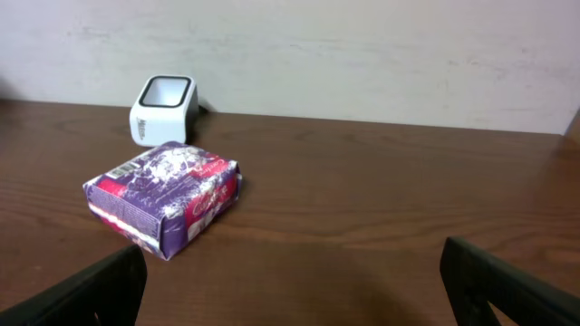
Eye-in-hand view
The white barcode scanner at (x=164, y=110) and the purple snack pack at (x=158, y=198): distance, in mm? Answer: 218 millimeters
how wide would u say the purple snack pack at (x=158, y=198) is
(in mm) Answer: 125 millimeters
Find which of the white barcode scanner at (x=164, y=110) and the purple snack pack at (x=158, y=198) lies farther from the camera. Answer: The white barcode scanner
